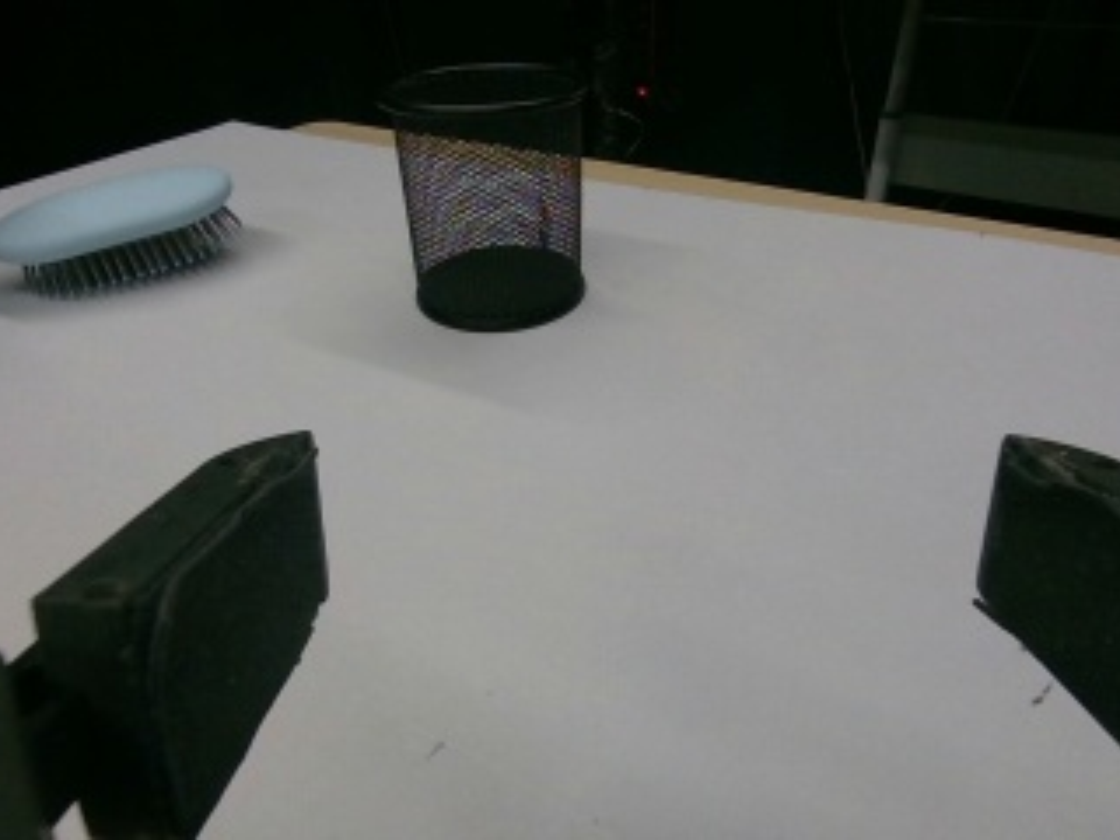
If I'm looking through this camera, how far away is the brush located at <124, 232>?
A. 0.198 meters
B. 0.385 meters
B
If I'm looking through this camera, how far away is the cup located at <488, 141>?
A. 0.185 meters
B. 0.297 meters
B
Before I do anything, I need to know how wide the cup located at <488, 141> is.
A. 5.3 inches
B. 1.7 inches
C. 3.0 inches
C
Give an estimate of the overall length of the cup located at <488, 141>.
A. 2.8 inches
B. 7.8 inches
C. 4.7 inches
C
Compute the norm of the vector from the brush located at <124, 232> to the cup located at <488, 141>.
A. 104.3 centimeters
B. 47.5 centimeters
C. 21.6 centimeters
C
